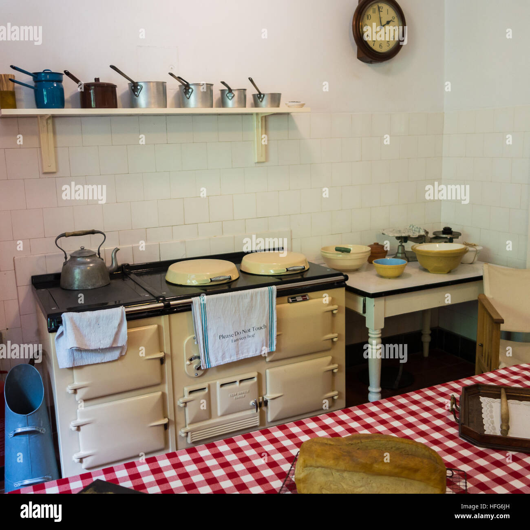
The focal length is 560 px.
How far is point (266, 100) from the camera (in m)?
3.11
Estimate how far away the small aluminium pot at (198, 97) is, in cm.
293.9
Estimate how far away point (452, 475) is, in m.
1.19
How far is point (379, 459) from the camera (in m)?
1.08
